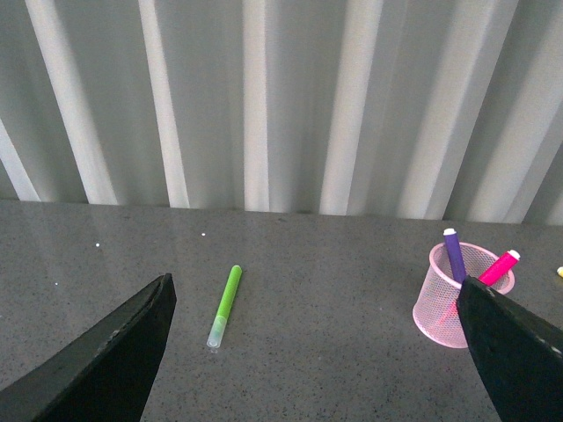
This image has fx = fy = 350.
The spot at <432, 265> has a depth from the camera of 40.3 centimetres.
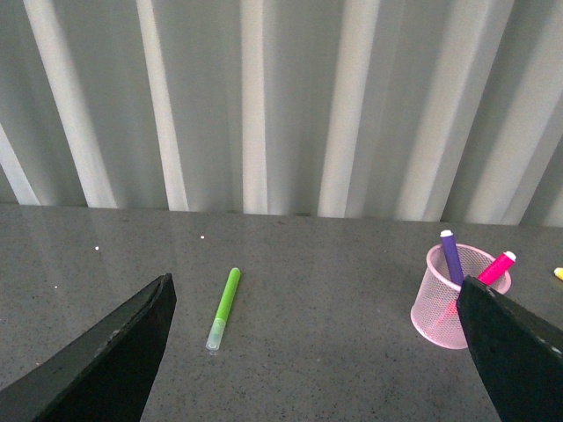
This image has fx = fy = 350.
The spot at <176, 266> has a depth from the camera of 53.3 centimetres.
